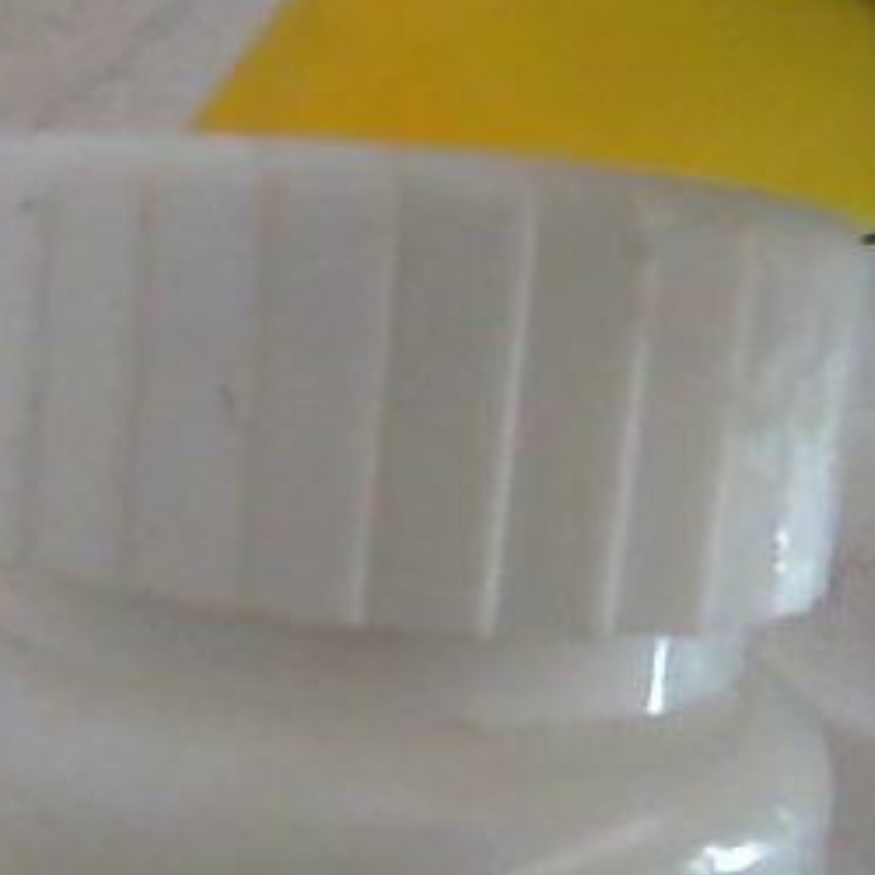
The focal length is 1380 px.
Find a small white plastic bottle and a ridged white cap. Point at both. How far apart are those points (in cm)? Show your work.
Small white plastic bottle: at (355, 806), depth ≈ 5.2 cm
Ridged white cap: at (348, 386), depth ≈ 5.1 cm
Gap in the image plane ≈ 1.6 cm
Depth gap = 5.2 - 5.1 = 0.1 cm
Straight-line distance = sqrt(gap in the image plane^2 + depth gap^2) = sqrt(1.6^2 + 0.1^2) = 1.6 cm
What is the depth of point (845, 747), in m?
0.42
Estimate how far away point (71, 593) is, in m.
0.06
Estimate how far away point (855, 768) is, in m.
0.41
